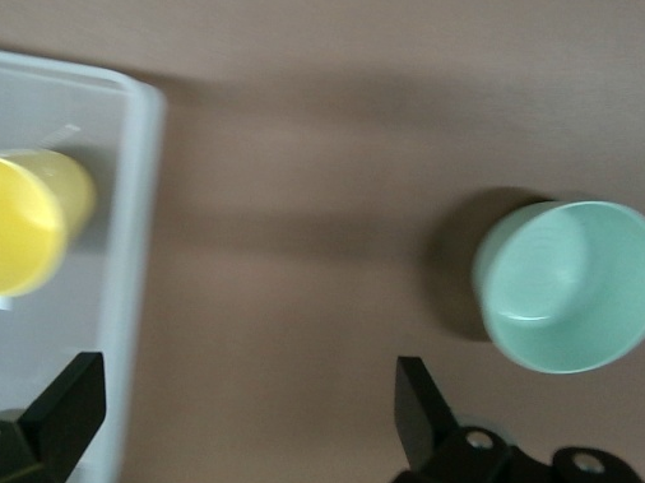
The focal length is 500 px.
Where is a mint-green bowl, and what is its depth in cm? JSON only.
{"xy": [572, 277], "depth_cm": 36.3}
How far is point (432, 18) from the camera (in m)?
0.318
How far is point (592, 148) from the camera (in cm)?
34.2
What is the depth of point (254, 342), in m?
0.366
